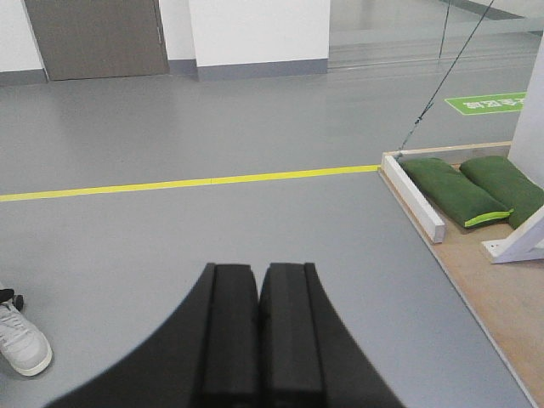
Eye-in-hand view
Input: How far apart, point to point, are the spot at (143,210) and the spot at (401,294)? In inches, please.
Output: 40.5 in
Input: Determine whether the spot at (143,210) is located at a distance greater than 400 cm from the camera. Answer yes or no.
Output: no
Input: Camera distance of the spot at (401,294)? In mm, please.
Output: 1267 mm
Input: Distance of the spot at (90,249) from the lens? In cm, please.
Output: 151.6 cm
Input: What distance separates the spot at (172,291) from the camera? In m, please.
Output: 1.319 m
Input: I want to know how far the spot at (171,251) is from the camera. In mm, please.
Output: 1486 mm
